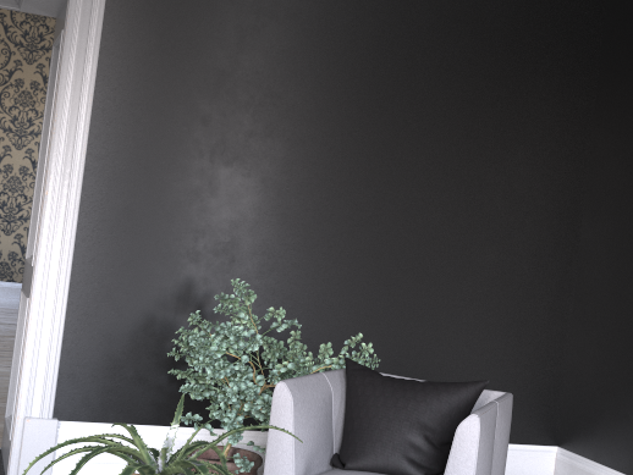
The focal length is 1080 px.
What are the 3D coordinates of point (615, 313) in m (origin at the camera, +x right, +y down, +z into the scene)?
(1.59, 0.40, 5.75)

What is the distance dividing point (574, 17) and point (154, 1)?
239 cm

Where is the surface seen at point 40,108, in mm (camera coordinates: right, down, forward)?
(-3531, -1664, 13965)

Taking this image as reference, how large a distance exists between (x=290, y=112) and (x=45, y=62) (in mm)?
9158

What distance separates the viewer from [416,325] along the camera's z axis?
585 cm

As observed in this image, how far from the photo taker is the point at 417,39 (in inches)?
228

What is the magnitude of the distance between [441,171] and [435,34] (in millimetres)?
743

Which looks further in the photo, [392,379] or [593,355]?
[593,355]

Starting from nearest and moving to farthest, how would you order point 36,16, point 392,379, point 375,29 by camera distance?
point 392,379 < point 375,29 < point 36,16

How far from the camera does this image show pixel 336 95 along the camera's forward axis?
5.66 metres

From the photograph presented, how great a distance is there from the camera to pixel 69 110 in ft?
17.2

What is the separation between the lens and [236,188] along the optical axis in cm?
551

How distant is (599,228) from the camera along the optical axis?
5.98 metres

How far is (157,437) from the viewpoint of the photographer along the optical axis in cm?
541

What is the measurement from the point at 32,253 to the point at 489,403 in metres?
2.81

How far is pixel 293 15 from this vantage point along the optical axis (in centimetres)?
557

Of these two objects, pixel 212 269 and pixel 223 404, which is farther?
pixel 212 269

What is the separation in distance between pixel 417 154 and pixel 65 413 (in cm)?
224

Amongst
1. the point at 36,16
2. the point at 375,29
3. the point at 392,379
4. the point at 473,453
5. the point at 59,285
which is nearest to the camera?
the point at 473,453

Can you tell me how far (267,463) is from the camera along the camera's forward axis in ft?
13.3

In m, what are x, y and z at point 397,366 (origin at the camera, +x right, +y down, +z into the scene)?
(0.44, 0.69, 5.83)

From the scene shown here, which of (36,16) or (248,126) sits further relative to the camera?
(36,16)

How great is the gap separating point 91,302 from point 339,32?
188cm
